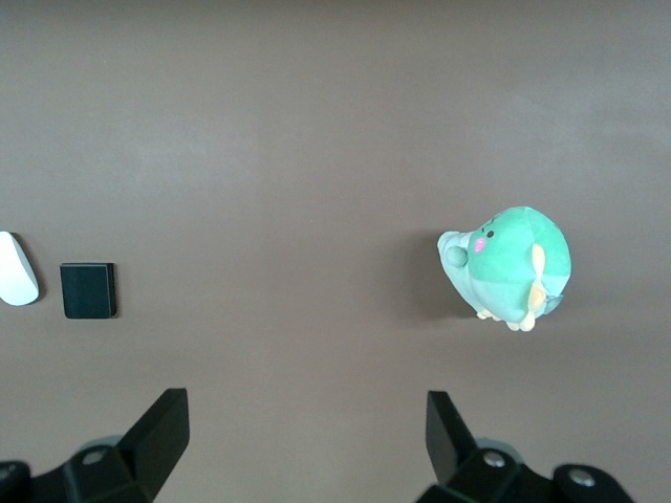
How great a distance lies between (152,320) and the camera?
61.9 centimetres

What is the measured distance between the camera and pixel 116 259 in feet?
2.00

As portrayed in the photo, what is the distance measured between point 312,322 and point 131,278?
0.28 m

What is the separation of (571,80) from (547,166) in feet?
0.39

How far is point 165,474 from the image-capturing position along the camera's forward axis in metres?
0.13

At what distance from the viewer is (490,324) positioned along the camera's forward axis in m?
0.60

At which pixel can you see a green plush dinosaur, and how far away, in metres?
(507, 264), 0.413 metres

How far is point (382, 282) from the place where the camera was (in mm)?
597

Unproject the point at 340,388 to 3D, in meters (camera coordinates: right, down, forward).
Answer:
(0.003, 0.207, 0.620)

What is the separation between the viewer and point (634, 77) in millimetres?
549

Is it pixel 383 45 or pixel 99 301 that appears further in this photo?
pixel 99 301

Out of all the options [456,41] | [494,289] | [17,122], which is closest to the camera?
[494,289]

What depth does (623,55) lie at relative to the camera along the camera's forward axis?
54.6 centimetres

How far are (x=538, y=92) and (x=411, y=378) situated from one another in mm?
448

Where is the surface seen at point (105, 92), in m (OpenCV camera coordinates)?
(-0.336, -0.232, 0.581)

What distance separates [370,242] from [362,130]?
0.16 m

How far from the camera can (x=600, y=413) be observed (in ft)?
1.99

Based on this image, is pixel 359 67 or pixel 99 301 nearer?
pixel 359 67
